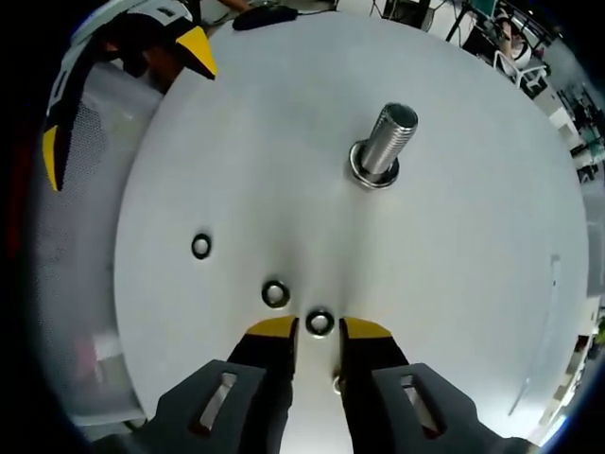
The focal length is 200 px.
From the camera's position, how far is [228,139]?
14.5cm

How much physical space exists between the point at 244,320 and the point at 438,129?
0.232 meters

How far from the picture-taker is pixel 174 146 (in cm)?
14.7

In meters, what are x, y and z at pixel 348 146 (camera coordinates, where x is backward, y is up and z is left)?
(-0.141, 0.065, -0.029)

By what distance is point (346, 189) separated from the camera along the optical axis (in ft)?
0.446

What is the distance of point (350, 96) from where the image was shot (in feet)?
0.494

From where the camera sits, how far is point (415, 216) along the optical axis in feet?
0.433

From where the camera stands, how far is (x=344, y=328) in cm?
9.1

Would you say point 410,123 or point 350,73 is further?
point 350,73

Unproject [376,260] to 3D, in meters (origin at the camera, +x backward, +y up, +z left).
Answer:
(-0.128, -0.019, -0.045)

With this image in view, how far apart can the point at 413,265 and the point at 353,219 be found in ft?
0.178

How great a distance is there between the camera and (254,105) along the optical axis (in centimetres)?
15.1

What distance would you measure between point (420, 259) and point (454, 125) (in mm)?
150

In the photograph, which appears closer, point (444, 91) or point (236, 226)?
point (236, 226)

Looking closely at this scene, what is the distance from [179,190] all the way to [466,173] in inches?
9.99

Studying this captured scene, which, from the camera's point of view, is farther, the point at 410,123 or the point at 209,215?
the point at 209,215

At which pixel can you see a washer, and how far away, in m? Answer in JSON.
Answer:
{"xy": [320, 323], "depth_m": 0.121}

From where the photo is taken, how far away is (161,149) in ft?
0.483
